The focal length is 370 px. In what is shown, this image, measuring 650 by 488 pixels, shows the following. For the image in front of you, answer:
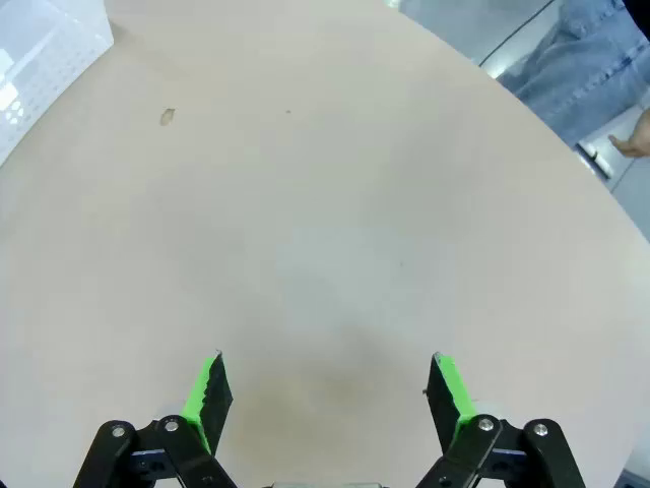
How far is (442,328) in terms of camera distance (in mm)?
264

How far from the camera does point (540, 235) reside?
293mm

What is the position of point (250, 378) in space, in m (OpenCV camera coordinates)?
(-0.051, 0.083, 0.239)

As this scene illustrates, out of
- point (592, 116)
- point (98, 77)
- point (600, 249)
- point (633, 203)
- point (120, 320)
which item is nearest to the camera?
point (120, 320)

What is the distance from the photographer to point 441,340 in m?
0.263

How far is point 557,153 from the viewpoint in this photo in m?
0.313

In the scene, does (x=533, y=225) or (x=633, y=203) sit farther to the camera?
(x=633, y=203)

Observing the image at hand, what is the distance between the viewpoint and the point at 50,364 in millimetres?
215

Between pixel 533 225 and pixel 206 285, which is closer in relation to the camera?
pixel 206 285

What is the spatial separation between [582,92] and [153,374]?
72.5 centimetres

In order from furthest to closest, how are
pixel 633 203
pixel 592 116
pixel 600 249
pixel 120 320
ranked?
pixel 633 203
pixel 592 116
pixel 600 249
pixel 120 320

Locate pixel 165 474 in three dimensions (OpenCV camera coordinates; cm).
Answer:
(-4.7, 6.3, 8.7)

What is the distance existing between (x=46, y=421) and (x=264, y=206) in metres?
0.245

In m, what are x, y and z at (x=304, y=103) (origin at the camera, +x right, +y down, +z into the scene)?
(-0.017, -0.123, 0.279)

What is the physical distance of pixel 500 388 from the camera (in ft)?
0.864

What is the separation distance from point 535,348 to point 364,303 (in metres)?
0.160

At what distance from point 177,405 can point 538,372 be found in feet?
0.944

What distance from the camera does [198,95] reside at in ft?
0.878

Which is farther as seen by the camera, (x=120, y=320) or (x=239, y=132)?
(x=239, y=132)

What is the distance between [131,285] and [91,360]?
0.065 metres

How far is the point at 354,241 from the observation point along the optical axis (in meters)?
0.266

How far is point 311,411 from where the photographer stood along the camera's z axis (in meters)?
0.241

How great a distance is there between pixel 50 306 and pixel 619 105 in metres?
0.809
